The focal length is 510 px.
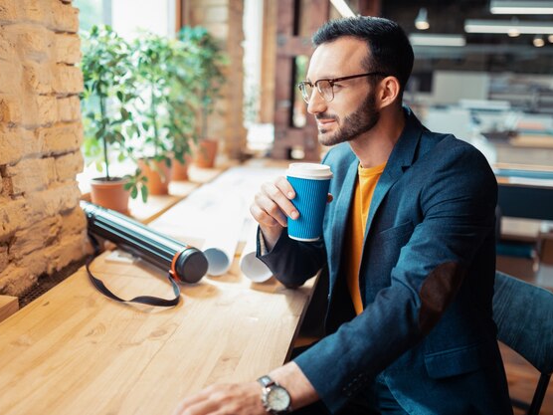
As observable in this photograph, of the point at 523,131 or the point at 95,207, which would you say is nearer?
the point at 95,207

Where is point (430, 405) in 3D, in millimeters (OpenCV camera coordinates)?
(365, 471, 1227)

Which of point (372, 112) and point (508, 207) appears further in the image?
point (508, 207)

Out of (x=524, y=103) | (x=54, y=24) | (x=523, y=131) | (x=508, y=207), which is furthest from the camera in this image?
(x=524, y=103)

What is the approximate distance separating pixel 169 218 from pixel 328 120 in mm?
1140

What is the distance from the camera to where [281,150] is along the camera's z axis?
4.01 m

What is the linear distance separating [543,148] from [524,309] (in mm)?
4887

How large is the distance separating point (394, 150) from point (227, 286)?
66cm

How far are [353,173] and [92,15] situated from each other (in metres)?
2.01

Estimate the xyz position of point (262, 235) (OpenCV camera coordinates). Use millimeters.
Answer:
(-42, 81, 1495)

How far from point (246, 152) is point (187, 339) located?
311 centimetres

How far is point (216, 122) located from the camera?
4.03 m

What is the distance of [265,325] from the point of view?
1342 mm

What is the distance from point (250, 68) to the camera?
8.03 meters

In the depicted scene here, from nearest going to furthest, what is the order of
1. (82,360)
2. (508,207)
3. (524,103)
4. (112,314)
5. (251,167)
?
(82,360) < (112,314) < (508,207) < (251,167) < (524,103)

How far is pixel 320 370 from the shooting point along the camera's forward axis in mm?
978

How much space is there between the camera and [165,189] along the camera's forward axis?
280cm

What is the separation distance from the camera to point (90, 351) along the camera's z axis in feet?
3.84

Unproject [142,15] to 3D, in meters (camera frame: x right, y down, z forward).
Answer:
(-0.91, -1.31, 3.48)

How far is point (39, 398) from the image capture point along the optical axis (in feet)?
3.24

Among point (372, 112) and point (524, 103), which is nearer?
point (372, 112)

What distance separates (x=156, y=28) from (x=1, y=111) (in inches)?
96.6

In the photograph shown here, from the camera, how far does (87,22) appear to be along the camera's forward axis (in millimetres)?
2719
